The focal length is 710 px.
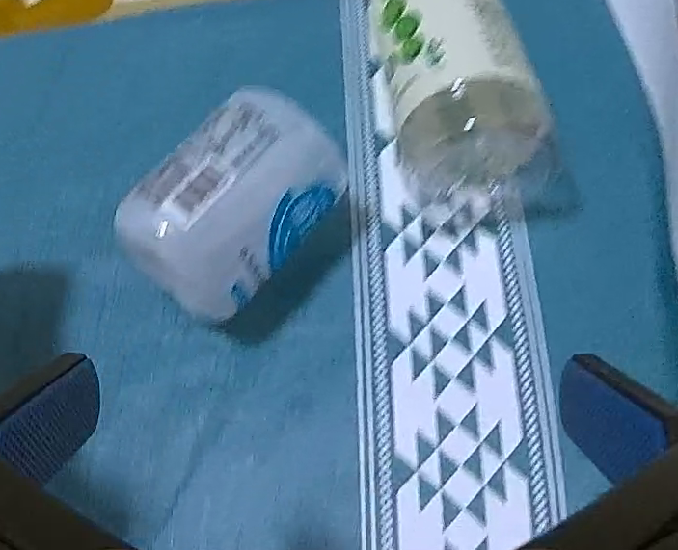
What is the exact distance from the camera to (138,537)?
0.820ft

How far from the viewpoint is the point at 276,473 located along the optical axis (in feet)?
0.842

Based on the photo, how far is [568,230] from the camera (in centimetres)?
28.7

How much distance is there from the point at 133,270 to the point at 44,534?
0.833 ft

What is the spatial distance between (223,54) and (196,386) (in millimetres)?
187

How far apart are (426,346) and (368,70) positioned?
5.90 inches

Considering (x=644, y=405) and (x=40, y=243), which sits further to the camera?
(x=40, y=243)

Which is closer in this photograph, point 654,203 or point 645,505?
point 645,505

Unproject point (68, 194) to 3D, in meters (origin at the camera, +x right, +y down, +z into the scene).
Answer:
(-0.132, -0.038, 0.335)

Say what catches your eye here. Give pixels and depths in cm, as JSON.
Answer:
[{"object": "pale green labelled cup", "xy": [456, 70], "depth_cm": 25.7}]

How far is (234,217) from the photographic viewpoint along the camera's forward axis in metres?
0.248

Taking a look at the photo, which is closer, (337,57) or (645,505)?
(645,505)

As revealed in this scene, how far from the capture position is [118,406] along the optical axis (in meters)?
0.277

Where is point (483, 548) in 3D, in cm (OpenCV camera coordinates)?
(4.9, 9.5, 23.2)

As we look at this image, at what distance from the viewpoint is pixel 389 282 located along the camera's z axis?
0.288m

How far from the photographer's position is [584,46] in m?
0.335

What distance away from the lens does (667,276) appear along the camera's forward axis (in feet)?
0.878

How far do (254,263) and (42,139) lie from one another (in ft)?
0.575
